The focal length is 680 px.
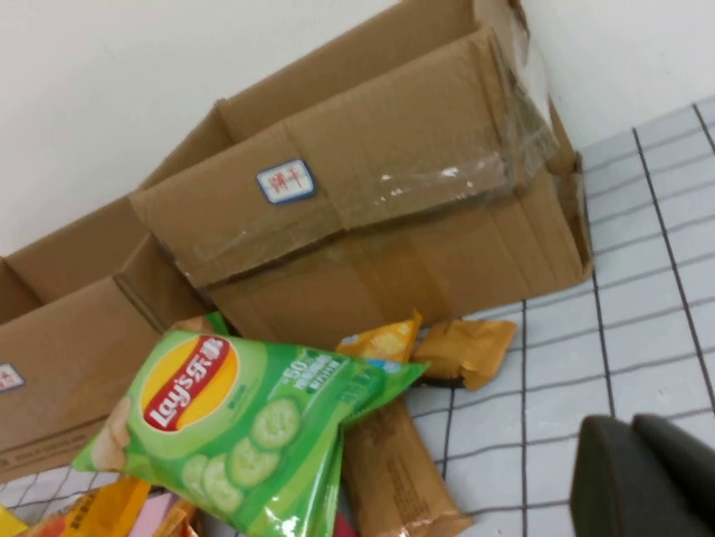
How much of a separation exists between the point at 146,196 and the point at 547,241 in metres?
0.270

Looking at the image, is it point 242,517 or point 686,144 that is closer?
point 242,517

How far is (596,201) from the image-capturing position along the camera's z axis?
527 mm

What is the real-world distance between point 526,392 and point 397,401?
8.1 cm

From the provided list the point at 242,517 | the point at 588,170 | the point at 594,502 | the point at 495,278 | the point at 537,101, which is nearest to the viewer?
the point at 594,502

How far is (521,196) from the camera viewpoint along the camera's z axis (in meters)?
0.414

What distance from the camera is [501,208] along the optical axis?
1.380ft

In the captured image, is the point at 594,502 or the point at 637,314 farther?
the point at 637,314

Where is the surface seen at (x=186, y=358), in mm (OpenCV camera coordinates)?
(-104, 46, 418)

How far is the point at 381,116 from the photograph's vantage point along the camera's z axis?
0.385 metres

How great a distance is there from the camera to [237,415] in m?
0.376

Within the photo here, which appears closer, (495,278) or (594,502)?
(594,502)

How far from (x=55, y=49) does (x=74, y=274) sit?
0.805 feet

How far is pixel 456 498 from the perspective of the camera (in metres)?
0.373

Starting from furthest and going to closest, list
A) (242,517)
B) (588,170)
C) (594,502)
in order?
(588,170), (242,517), (594,502)

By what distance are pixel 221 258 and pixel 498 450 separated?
23.1 cm

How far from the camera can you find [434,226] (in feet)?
1.434

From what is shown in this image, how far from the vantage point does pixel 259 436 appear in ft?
1.187

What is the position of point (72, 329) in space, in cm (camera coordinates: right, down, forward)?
(-20.6, 3.4, 50.0)

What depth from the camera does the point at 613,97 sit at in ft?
1.879

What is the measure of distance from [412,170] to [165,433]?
8.21 inches

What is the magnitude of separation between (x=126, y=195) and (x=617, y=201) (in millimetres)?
450

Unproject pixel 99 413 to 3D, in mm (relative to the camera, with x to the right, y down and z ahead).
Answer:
(-208, 106, 559)
